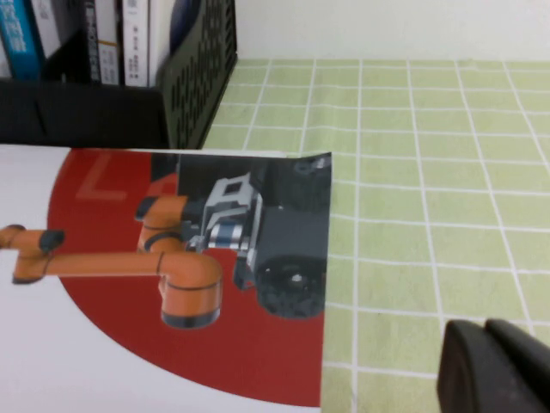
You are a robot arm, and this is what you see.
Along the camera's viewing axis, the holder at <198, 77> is 40.5cm out.
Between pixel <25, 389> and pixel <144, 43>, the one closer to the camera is pixel <25, 389>.
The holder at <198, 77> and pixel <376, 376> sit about 25.6cm from each other.
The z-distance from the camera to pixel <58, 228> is 28.9cm.
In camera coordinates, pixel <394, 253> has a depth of 33.9cm.
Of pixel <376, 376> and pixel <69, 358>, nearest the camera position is pixel <69, 358>.
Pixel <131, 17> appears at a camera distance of 30.0cm.
